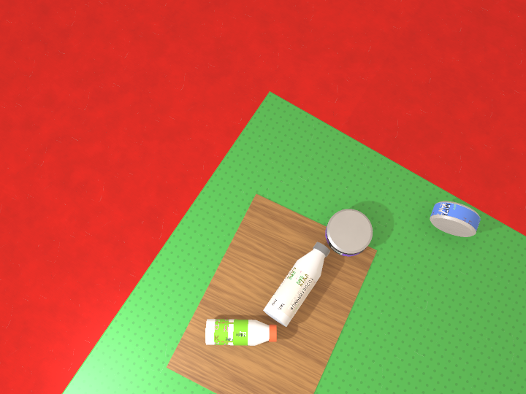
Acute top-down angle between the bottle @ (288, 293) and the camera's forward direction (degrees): 35
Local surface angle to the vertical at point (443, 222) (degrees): 1
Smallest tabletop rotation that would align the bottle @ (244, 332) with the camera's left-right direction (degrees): 1
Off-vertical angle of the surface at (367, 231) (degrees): 87
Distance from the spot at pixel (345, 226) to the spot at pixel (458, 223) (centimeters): 20
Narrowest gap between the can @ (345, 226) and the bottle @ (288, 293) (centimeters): 1
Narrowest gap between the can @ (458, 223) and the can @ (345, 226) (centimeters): 11
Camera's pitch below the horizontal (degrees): 73
